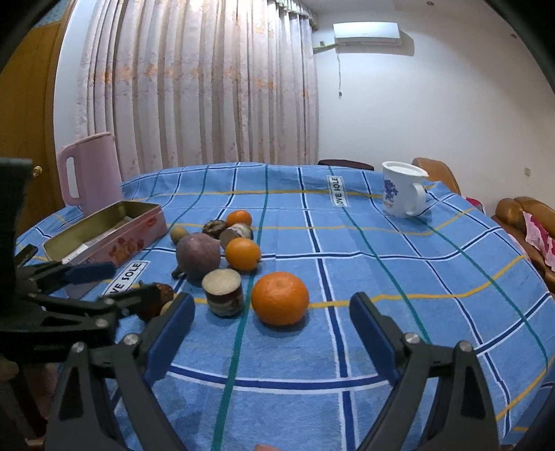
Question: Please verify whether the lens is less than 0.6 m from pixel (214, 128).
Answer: No

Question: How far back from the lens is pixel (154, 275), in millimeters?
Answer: From the lens, pixel (154, 275) is about 218 mm away.

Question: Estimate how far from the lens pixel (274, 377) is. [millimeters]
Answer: The depth of pixel (274, 377) is 120 mm.

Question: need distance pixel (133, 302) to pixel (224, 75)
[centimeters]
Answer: In the real scene, pixel (133, 302) and pixel (224, 75) are separated by 161 cm, point to point.

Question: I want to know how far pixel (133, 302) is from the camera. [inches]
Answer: The estimated depth of pixel (133, 302) from the camera is 4 in.

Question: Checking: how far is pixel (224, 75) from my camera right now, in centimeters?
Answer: Measured from the camera, pixel (224, 75) is 116 cm away.

